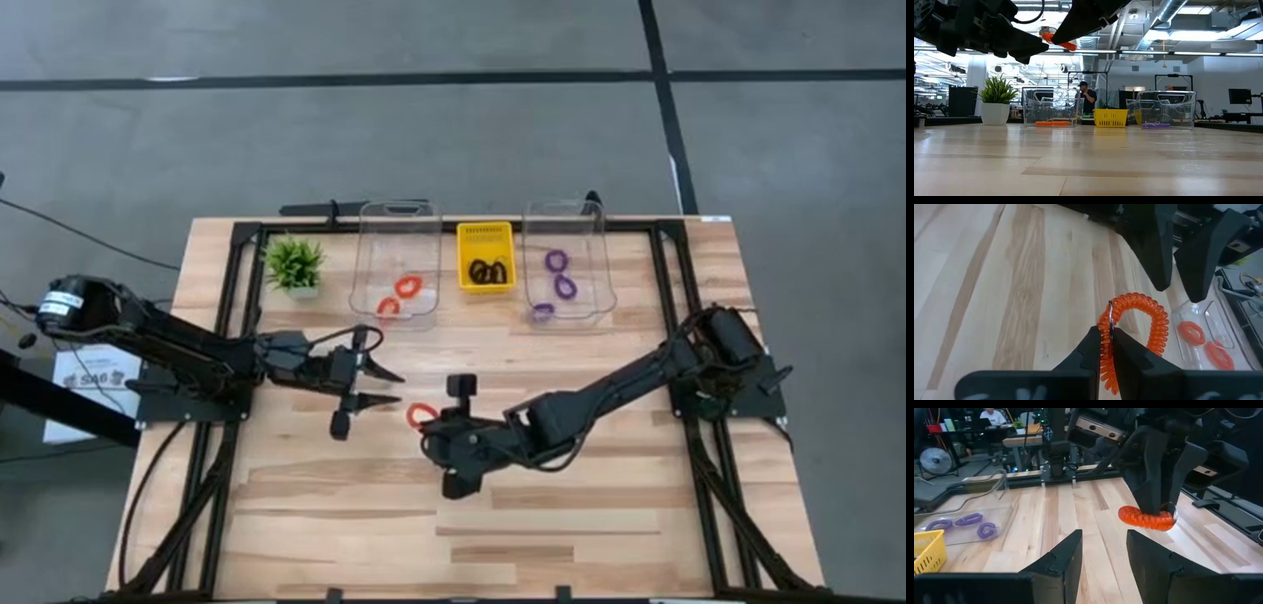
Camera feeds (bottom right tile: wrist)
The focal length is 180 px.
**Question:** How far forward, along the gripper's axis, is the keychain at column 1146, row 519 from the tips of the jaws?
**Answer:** 41 millimeters.

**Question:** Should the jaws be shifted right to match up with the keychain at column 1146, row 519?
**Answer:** Yes.

